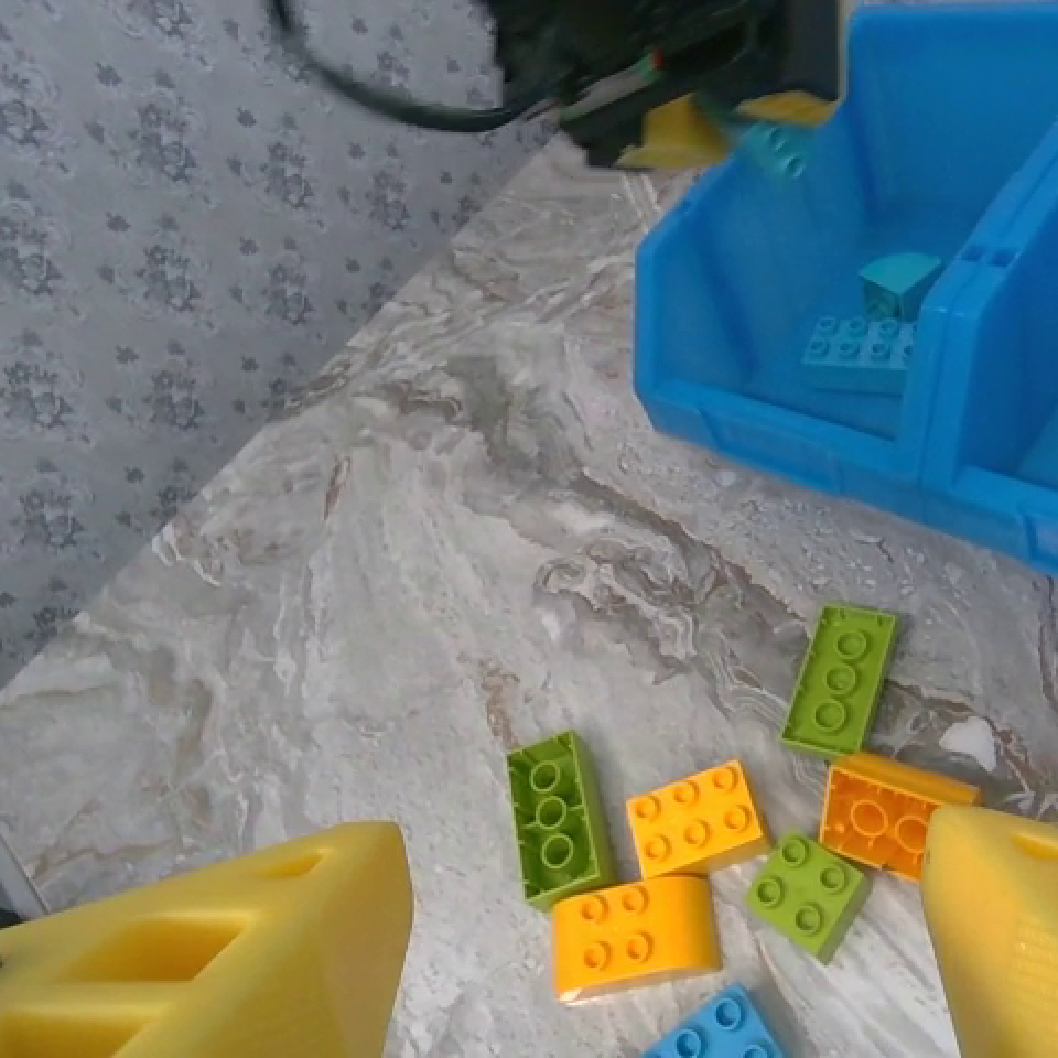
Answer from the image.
Would you mind estimating how wide the long green brick at pixel [851, 649] is? Roughly is fine. Answer in a sentence. From the image, the width of the long green brick at pixel [851, 649] is estimated at 3 cm.
Please estimate how far the orange lego at pixel [699, 825] lies from the blue brick at pixel [728, 1026]. Roughly is fine. Answer in a sentence. Going straight from the orange lego at pixel [699, 825] to the blue brick at pixel [728, 1026] covers 7 cm.
How much jaw opening does the orange lego at pixel [699, 825] require? Roughly is fine. Answer in a sentence. A grasp on the orange lego at pixel [699, 825] requires a jaw opening of about 3 cm.
Can you tell how far the small green brick at pixel [560, 832] is from the camera? Roughly is fine. Answer in a sentence. Looking through the camera, the small green brick at pixel [560, 832] is about 34 cm away.
